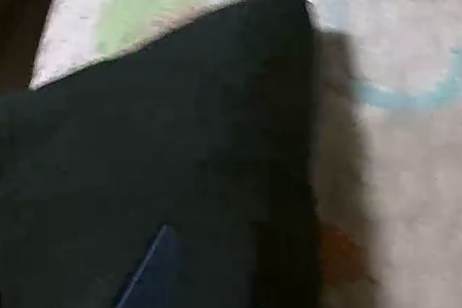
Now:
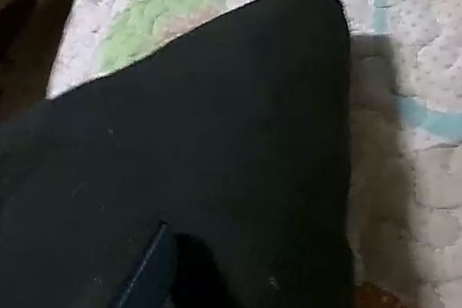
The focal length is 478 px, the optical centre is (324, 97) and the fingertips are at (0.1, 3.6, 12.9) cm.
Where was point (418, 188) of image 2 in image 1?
[368, 149]
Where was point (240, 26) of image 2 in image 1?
[225, 22]
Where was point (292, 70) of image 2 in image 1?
[272, 56]
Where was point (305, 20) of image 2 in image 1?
[281, 19]
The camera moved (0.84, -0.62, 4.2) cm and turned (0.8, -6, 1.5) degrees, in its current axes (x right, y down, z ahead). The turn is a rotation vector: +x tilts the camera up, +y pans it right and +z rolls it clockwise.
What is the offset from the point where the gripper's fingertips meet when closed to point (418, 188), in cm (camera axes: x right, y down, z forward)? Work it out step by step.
In image 1: (368, 149)
Lens distortion: too large to triangulate
Estimated depth ~ 15.6 cm
Right of the camera = (x - centre x) * depth / focal length = (418 - 324) * 15.6 / 478 = 3.1 cm
Down from the camera = (y - centre y) * depth / focal length = (188 - 97) * 15.6 / 478 = 3.0 cm
Offset = (right, down, depth) - fingertips = (3.1, 3.0, 15.6) - (0.1, 3.6, 12.9) = (3.0, -0.6, 2.7) cm
Between the fingers? no
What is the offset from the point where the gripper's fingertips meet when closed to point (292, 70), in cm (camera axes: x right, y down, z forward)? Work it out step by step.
In image 1: (272, 56)
Lens distortion: small
Without the rotation = (272, 56) rotated by (-0.8, 6, -1.5) degrees = (321, 64)
Shift in x = 321 - 292 = 29 px
Pixels from centre = 321 - 324 = -3 px
Depth = (focal length * move right - pixels from centre * move ahead) / shift = (478 * 0.84 - (-3) * 4.2) / 29 = (401.52 - (-12.6)) / 29 = 414.12 / 29 = 14.3 cm
Right of the camera = (x - centre x) * depth / focal length = (292 - 324) * 14.3 / 478 = -1.0 cm
Down from the camera = (y - centre y) * depth / focal length = (70 - 97) * 14.3 / 478 = -0.8 cm
Offset = (right, down, depth) - fingertips = (-1.0, -0.8, 14.3) - (0.1, 3.6, 12.9) = (-1.1, -4.4, 1.4) cm
Between the fingers? no
